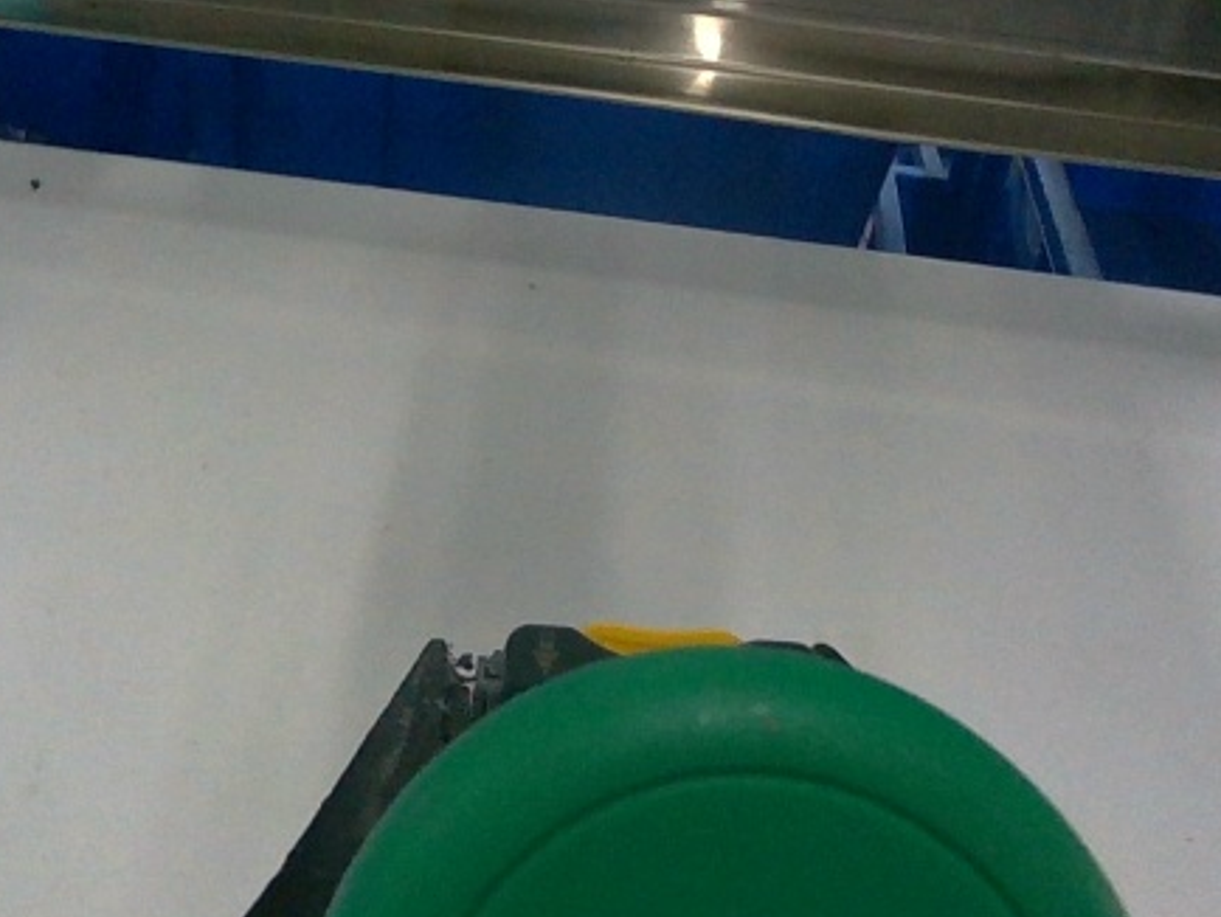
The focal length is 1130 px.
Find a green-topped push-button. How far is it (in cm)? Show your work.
Position in the image: (727, 881)
Endpoints: (353, 860), (1095, 860)
Size in the image = 1095 - 353 = 742 px
Actual size ≈ 4.6 cm
Distance from the camera = focal length · actual size / size in the image = 1130 · 4.6 / 742 = 7.0 cm
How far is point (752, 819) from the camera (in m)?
0.066
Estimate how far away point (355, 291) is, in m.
0.417
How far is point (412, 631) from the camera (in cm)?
32.4
